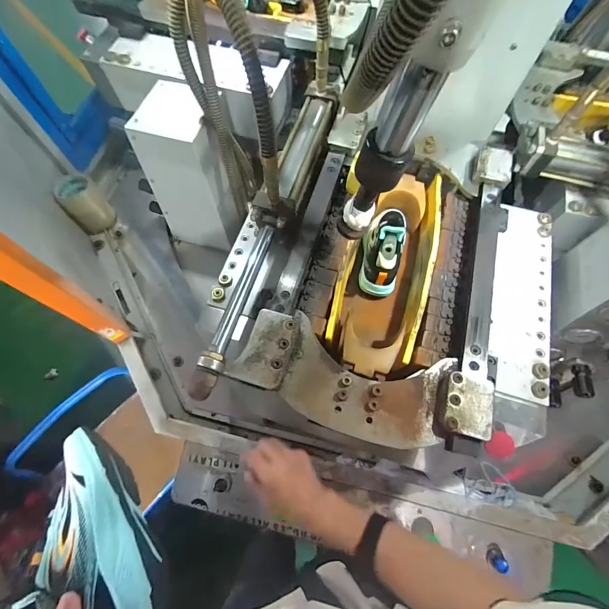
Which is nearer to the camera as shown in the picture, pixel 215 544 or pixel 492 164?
pixel 492 164

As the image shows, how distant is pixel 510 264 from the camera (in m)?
0.60

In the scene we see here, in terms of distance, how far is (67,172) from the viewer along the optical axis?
818mm

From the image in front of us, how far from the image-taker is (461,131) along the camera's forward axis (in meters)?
0.71

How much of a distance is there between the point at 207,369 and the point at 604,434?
824 millimetres

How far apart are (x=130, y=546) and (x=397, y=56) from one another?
16.56 inches

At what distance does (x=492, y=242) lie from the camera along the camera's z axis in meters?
0.55

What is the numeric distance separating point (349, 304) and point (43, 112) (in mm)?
817

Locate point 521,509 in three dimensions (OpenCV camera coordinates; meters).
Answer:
(0.395, 0.374, 0.594)

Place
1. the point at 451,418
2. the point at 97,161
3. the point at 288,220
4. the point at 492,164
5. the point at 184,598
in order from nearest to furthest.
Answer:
the point at 451,418
the point at 288,220
the point at 492,164
the point at 184,598
the point at 97,161

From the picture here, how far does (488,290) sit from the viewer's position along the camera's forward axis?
1.663 feet

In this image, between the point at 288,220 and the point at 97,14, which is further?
the point at 97,14

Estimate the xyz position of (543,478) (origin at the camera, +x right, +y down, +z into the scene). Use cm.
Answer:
(59.0, 42.8, 80.3)

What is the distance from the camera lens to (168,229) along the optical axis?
0.86 metres

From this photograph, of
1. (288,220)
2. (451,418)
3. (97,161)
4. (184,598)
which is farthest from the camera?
(97,161)

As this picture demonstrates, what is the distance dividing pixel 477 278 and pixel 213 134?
20.57 inches

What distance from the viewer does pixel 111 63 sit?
0.65m

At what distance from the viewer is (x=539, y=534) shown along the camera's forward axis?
54.5 centimetres

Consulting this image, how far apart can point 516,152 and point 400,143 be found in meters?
0.46

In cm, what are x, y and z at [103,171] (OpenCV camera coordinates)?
(-57.2, -37.9, 92.8)

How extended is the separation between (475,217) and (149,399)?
0.70 m

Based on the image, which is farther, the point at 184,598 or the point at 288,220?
the point at 184,598

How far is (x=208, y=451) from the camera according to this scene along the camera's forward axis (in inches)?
23.46
